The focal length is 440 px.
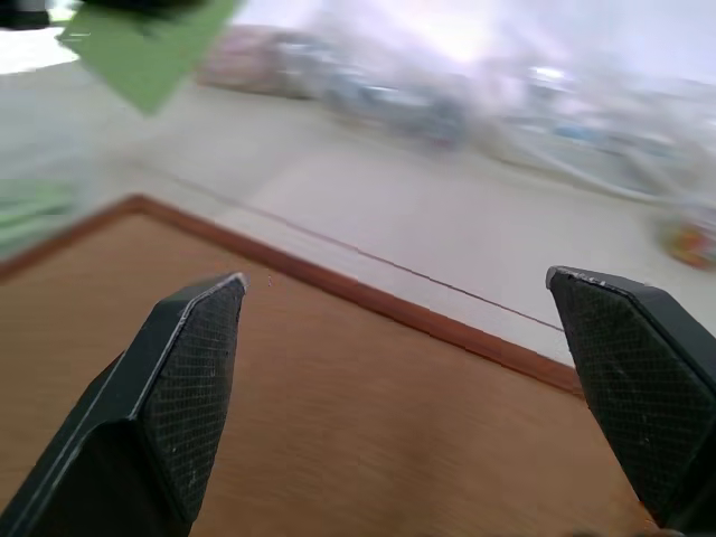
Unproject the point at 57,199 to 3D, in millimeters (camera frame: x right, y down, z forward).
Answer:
(-262, -60, 387)

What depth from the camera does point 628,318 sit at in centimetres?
7.2

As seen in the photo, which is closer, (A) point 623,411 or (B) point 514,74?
(A) point 623,411

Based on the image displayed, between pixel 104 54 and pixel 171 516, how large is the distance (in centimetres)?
22.2

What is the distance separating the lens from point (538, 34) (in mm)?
460

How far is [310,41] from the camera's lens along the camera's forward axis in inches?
22.30

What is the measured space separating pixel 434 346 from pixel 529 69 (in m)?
0.352

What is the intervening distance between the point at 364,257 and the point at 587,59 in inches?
12.32

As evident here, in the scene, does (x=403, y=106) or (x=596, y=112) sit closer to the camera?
(x=596, y=112)

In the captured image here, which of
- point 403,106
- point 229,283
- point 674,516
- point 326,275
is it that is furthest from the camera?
point 403,106

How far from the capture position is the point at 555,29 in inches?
17.80

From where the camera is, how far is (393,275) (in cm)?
32.4

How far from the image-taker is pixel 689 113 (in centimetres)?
39.5

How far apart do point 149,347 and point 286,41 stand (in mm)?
604

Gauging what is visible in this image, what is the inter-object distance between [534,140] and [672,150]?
0.407 feet

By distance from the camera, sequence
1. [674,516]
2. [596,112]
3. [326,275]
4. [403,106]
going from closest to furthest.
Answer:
[674,516] < [326,275] < [596,112] < [403,106]

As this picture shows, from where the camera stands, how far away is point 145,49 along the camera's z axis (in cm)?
21.4

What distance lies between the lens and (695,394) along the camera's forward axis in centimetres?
5.8

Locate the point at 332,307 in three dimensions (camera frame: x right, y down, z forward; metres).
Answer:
(-0.012, 0.025, 0.280)

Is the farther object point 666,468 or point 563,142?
point 563,142

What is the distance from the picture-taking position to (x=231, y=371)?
0.091 m

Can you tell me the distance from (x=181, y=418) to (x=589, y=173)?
0.479 m

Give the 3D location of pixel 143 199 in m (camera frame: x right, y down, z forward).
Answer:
(-0.174, -0.057, 0.365)
